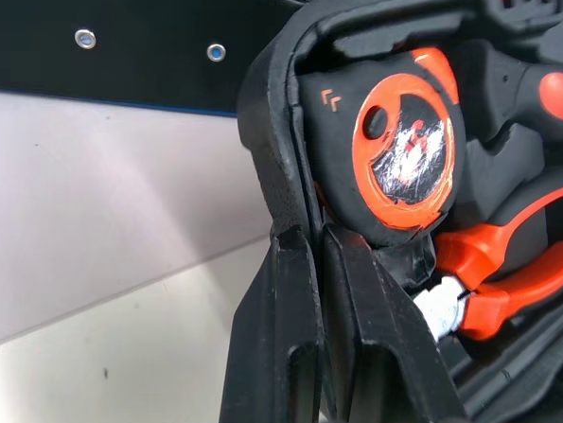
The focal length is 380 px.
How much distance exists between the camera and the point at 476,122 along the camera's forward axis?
5.26 inches

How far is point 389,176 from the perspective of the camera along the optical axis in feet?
0.341

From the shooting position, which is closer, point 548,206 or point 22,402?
point 22,402

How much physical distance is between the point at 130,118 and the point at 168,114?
2.7 cm

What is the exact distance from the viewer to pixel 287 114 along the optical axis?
0.292ft

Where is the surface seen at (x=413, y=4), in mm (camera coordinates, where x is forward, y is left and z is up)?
(110, -38, 61)

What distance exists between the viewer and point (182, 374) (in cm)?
13.9

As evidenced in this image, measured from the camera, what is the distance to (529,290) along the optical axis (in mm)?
142

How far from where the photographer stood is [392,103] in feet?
0.336

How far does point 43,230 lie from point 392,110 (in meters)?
0.164

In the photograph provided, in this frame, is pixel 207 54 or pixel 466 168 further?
pixel 207 54

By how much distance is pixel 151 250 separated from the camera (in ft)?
0.584

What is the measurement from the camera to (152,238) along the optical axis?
0.183 meters

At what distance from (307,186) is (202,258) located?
0.103 m

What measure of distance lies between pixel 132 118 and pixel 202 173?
0.244 feet

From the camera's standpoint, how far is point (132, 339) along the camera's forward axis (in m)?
0.146

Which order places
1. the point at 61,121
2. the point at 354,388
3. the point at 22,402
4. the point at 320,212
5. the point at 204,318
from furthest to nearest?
the point at 61,121, the point at 204,318, the point at 22,402, the point at 320,212, the point at 354,388

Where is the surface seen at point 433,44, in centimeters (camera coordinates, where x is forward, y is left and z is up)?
(12.3, -5.0, 5.5)

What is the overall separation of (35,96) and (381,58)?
246 mm

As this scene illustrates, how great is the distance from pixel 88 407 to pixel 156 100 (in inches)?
8.15

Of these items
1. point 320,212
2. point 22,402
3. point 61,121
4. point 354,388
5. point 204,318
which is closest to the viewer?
point 354,388

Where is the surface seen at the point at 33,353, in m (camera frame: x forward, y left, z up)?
(0.136, 0.091, -0.052)

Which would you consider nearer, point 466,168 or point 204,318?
point 466,168
